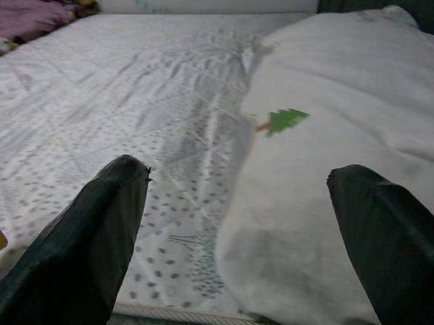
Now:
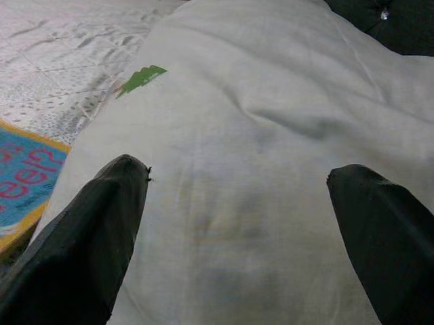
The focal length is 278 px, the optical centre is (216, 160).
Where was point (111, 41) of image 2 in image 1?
[194, 67]
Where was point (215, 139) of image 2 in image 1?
hidden
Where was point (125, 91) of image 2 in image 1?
[273, 131]
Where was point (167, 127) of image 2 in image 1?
[328, 162]
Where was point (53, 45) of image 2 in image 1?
[151, 76]
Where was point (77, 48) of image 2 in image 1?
[171, 77]
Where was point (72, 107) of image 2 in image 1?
[187, 133]
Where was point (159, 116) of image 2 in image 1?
[318, 153]
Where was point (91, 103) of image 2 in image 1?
[200, 128]
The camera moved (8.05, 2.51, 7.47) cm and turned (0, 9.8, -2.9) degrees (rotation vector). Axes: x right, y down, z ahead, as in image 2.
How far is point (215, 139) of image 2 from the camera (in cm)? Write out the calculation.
In image 1: hidden, so can't triangulate
Depth ≈ 15.0 cm
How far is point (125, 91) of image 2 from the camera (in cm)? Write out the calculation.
In image 1: (273, 131)
Lens distortion: small
Without the rotation = (273, 131) rotated by (0, -9.8, 2.9) degrees = (226, 133)
Disparity in x = 226 − 125 = 101 px
Pixels from centre = 226 − 216 = 10 px
Depth = (focal length × move right − pixels from centre × move ahead) ÷ disparity = (278 × 8.05 − 10 × 7.47) ÷ 101 = (2237.9 − 74.7) ÷ 101 = 2163.2 ÷ 101 = 21.4 cm
